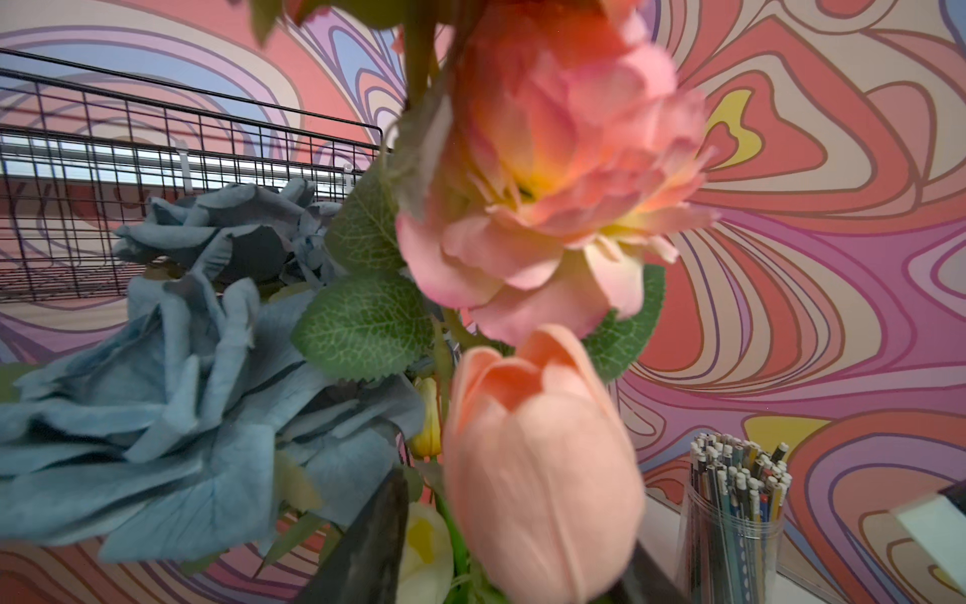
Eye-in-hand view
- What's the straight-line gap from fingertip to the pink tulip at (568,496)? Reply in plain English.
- The gap between the jaw tips and the pink tulip at (568,496) is about 4.4 cm.
